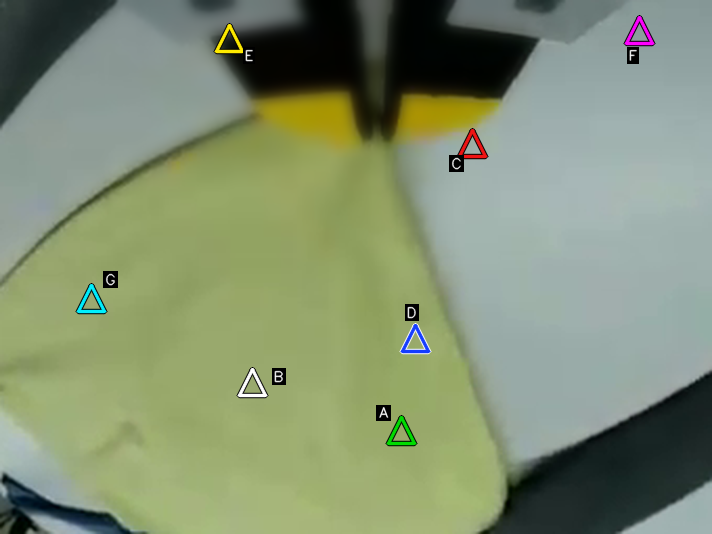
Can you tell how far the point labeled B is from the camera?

The distance between the camera and the point labeled B comes out to 202 mm.

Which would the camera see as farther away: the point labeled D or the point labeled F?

When the point labeled D and the point labeled F are compared by camera distance, the farther is the point labeled D.

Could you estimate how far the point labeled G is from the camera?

The point labeled G has a depth from the camera of 191 mm.

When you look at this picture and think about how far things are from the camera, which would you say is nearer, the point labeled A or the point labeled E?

Checking the point labeled A against the point labeled E, the one with less depth is the point labeled E.

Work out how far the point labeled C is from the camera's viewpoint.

The camera sees the point labeled C at a depth of 135 mm.

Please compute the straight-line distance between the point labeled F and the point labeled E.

The point labeled F and the point labeled E are 118 mm apart.

